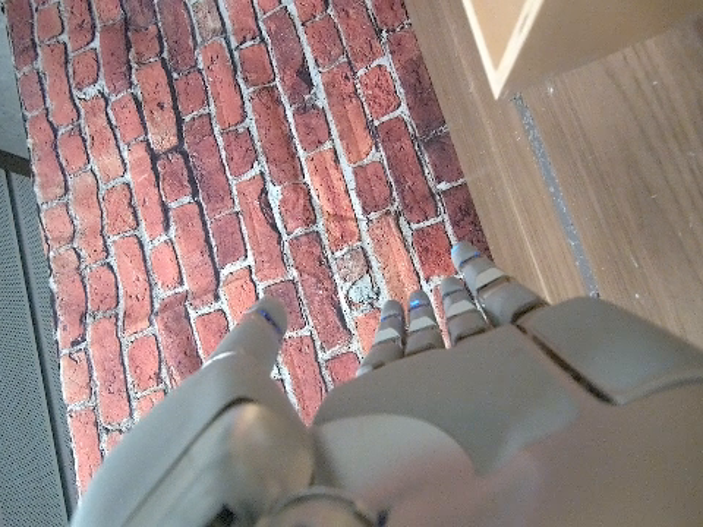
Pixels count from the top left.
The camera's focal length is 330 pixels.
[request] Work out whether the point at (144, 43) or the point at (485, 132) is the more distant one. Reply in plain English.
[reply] Of the point at (144, 43) and the point at (485, 132), the one farther from the camera is the point at (144, 43).
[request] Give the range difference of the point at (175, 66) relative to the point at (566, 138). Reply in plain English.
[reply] Depth-wise, the point at (175, 66) exceeds the point at (566, 138) by 461 millimeters.
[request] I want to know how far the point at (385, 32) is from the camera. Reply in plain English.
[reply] The point at (385, 32) appears at a camera distance of 591 millimeters.
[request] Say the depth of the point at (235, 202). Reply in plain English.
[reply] From the lens, the point at (235, 202) is about 616 millimeters away.
